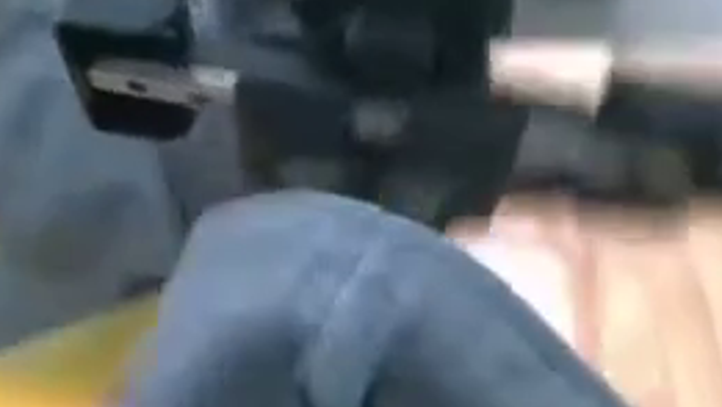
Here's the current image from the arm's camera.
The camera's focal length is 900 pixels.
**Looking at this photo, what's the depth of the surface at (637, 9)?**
2566 mm

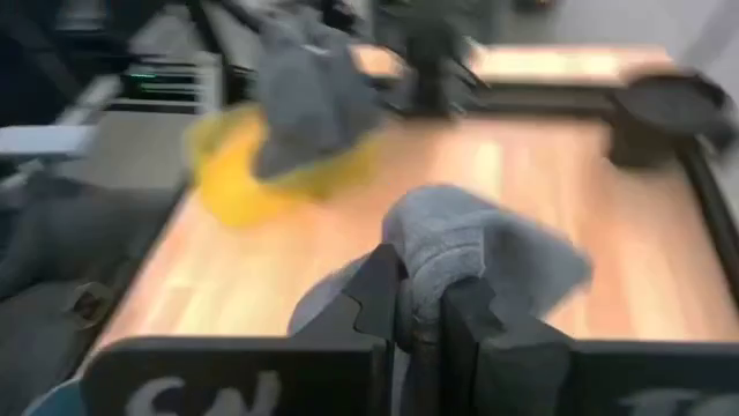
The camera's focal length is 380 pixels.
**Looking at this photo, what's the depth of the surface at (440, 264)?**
86 mm

